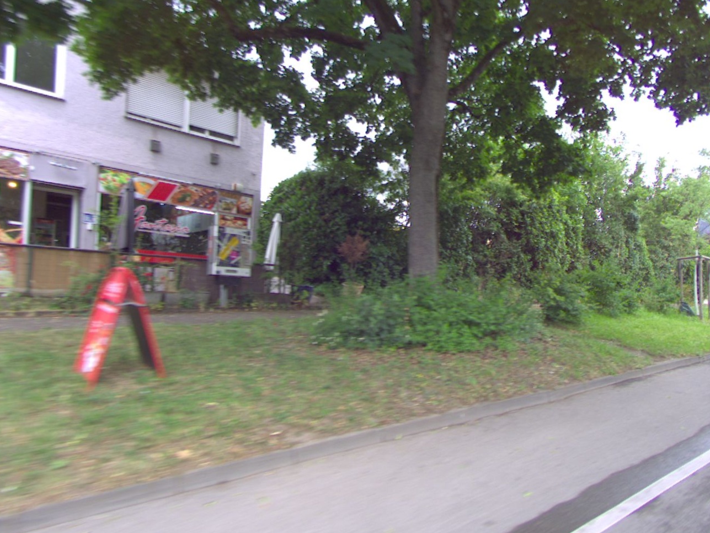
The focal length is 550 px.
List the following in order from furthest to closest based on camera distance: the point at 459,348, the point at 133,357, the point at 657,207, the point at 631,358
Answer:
the point at 657,207 → the point at 631,358 → the point at 459,348 → the point at 133,357

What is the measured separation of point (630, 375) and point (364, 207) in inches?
395

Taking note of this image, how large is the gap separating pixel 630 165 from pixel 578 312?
13.3 metres

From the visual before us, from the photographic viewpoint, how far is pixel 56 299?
9.80 m

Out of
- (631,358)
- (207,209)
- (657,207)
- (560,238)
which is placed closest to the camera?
(631,358)

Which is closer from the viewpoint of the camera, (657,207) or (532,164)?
(532,164)

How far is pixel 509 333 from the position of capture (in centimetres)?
849

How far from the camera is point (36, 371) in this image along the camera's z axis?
5066mm

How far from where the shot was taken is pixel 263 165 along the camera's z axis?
56.8ft

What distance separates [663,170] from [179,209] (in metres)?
23.5

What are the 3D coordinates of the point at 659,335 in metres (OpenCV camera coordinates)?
(6.41, 1.40, 11.64)

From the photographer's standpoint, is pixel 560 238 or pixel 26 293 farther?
pixel 560 238

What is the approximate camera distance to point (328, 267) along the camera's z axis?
1559 cm

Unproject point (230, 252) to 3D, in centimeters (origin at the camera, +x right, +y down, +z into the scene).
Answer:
(-269, -29, 1181)

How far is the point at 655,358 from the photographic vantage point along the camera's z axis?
977cm

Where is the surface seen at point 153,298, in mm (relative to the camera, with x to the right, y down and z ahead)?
(-3959, 602, 10649)

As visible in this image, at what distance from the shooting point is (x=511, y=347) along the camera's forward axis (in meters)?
8.23

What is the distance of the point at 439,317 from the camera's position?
314 inches

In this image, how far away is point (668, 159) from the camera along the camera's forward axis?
2724cm

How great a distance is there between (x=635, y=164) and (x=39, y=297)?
2547 centimetres

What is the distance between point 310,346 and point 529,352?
3450 millimetres

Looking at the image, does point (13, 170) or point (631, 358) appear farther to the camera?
point (13, 170)

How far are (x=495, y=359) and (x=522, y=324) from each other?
1.22 m
